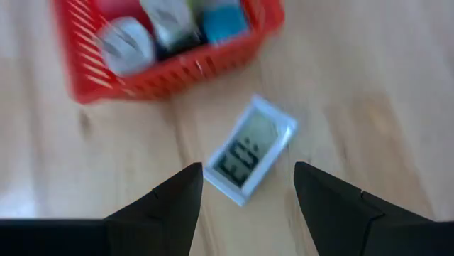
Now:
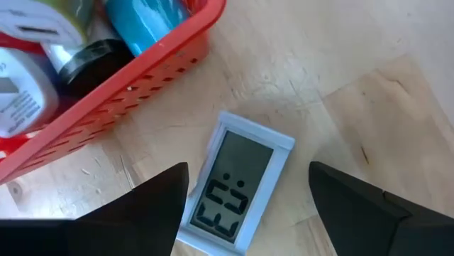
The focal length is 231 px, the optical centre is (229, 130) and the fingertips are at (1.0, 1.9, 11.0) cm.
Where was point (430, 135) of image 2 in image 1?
[394, 152]
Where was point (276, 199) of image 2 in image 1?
[275, 168]
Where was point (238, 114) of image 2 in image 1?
[265, 102]
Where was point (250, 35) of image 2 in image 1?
[283, 56]
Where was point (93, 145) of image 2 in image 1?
[153, 103]
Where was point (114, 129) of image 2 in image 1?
[171, 96]
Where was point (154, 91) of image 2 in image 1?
[212, 75]
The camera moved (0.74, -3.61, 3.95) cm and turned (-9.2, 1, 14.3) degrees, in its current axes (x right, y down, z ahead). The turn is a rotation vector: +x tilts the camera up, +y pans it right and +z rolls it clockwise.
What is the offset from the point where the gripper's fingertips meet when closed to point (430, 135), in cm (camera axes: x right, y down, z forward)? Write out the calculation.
In image 1: (394, 152)
Lens distortion: small
With the camera's turn undone = (394, 152) rotated by (9.2, -1, -14.3) degrees = (386, 74)
Shift in y = 74 - 135 = -61 px
Pixels from centre = 74 - 130 = -56 px
Depth = (focal length * move down - pixels from centre * move ahead) / shift = (231 * (-3.61) - (-56) * 3.95) / (-61) = (-833.91 - (-221.2)) / (-61) = -612.71 / (-61) = 10.0 cm
Right of the camera: about 8.9 cm
Down from the camera: about 0.2 cm
From the fingertips = (right, down, depth) - fingertips = (8.9, 0.2, 10.0) - (1.0, 1.9, 11.0) = (7.9, -1.7, -1.0) cm
Between the fingers? no
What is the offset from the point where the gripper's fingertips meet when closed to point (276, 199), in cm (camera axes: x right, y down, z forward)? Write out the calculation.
In image 1: (275, 168)
Lens distortion: small
With the camera's turn undone = (275, 168) rotated by (9.2, -1, -14.3) degrees = (274, 119)
Shift in y = 119 - 199 = -80 px
Pixels from centre = 119 - 130 = -11 px
Depth = (focal length * move down - pixels from centre * move ahead) / shift = (231 * (-3.61) - (-11) * 3.95) / (-80) = (-833.91 - (-43.45)) / (-80) = -790.46 / (-80) = 9.9 cm
Right of the camera = (x - centre x) * depth / focal length = (276 - 229) * 9.9 / 231 = 2.0 cm
Down from the camera = (y - centre y) * depth / focal length = (199 - 130) * 9.9 / 231 = 3.0 cm
From the fingertips = (right, down, depth) - fingertips = (2.0, 3.0, 9.9) - (1.0, 1.9, 11.0) = (1.0, 1.1, -1.1) cm
Between the fingers? yes
